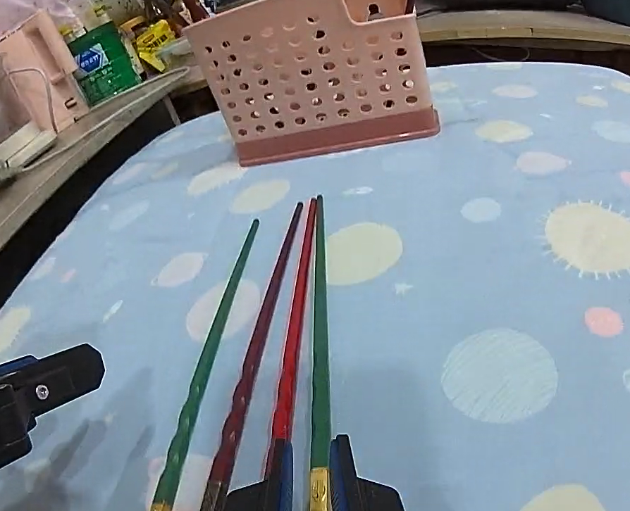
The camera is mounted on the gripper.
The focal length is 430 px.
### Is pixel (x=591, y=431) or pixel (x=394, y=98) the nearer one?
Looking at pixel (x=591, y=431) and pixel (x=394, y=98), the camera sits closer to pixel (x=591, y=431).

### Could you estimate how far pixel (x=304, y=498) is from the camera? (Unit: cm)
Pixel (x=304, y=498) appears at a camera distance of 14.3 centimeters.

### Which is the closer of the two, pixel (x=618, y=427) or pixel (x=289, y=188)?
For pixel (x=618, y=427) versus pixel (x=289, y=188), closer to the camera is pixel (x=618, y=427).

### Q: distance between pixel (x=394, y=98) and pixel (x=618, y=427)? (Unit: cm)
A straight line from pixel (x=394, y=98) to pixel (x=618, y=427) would be 28.9 centimeters long.

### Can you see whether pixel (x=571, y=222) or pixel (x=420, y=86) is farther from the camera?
Comparing pixel (x=571, y=222) with pixel (x=420, y=86), the object at greater depth is pixel (x=420, y=86).

